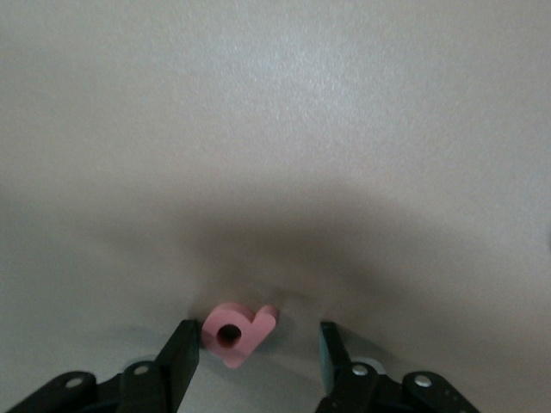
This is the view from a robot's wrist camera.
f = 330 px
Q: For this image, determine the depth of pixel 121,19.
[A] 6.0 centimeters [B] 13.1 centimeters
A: B
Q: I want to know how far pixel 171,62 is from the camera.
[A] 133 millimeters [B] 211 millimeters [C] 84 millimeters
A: A
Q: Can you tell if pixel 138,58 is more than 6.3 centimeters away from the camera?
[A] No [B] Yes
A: B
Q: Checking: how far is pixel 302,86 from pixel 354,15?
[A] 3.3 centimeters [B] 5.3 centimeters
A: A
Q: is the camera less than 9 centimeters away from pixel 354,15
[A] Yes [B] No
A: B
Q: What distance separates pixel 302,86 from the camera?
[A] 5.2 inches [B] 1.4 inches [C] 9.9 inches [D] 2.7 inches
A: A
